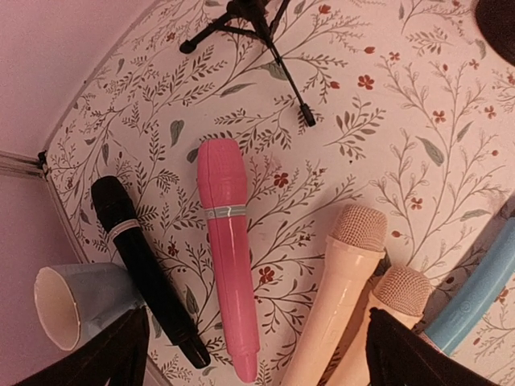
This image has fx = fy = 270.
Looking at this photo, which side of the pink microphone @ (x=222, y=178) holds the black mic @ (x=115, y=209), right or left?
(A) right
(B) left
B
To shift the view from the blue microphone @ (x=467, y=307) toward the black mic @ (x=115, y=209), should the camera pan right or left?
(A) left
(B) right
A
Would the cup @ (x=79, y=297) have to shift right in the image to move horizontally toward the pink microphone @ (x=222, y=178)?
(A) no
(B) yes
B
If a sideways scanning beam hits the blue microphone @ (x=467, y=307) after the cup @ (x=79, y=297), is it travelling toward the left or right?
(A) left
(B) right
B
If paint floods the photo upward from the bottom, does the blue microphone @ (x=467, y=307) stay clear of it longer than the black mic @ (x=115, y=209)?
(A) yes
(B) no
B
